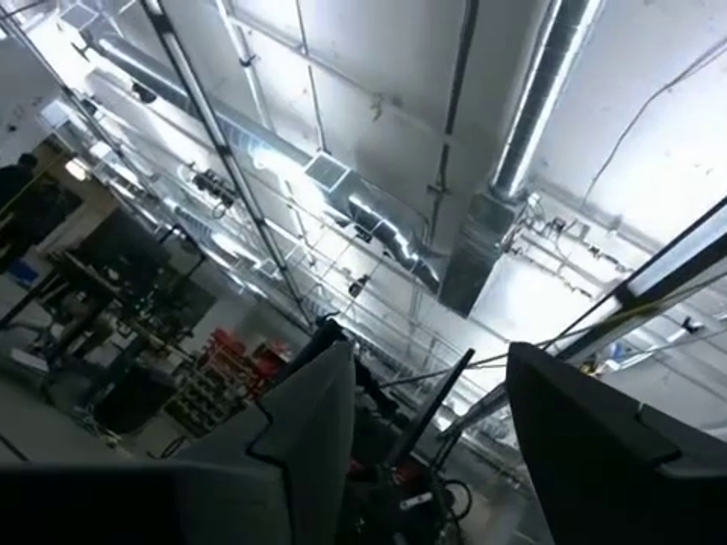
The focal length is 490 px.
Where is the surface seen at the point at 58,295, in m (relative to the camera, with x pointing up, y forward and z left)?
(-0.192, 4.103, 2.484)

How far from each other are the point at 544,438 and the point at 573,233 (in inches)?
122.17

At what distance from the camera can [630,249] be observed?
2726 millimetres

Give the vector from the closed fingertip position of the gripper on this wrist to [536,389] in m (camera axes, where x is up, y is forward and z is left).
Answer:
(-0.001, -0.021, -0.016)

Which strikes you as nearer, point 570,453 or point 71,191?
point 570,453

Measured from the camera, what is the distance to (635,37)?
6.074 feet

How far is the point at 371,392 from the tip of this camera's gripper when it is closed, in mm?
1301

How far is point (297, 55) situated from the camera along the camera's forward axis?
10.371 ft

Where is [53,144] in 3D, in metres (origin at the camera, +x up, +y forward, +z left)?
(1.223, 4.819, 2.955)

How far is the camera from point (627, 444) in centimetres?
6.1

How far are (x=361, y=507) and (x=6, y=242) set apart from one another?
499.1 cm

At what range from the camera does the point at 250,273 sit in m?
5.37

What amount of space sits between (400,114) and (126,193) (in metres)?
3.35

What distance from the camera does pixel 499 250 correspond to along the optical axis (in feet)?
10.26

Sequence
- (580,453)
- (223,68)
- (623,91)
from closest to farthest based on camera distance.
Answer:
1. (580,453)
2. (623,91)
3. (223,68)

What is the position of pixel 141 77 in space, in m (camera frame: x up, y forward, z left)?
(1.585, 4.080, 1.802)

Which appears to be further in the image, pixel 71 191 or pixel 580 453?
pixel 71 191

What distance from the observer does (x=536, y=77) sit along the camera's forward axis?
1.94 m

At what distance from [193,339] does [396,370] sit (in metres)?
2.23

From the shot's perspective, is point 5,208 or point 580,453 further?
point 5,208

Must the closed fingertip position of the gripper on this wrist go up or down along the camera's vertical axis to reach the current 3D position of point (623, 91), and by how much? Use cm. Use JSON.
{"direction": "up", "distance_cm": 80.0}

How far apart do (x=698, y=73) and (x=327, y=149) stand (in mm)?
2614

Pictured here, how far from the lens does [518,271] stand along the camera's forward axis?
3.52 m

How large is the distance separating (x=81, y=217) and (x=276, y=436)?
542.8 centimetres

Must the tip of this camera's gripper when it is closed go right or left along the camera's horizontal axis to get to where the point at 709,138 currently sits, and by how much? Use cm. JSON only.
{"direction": "right", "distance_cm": 144.2}

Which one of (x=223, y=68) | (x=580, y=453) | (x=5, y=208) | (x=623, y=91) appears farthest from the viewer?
(x=5, y=208)

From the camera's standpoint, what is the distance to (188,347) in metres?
4.73
